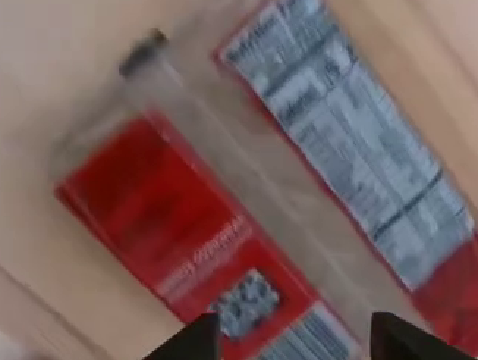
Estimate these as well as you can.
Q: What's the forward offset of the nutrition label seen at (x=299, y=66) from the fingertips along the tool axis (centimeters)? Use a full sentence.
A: In the pointing direction, the distance still to close between the jaws and the nutrition label seen at (x=299, y=66) is 6.4 cm.
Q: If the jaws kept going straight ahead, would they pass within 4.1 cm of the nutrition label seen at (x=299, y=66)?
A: No.
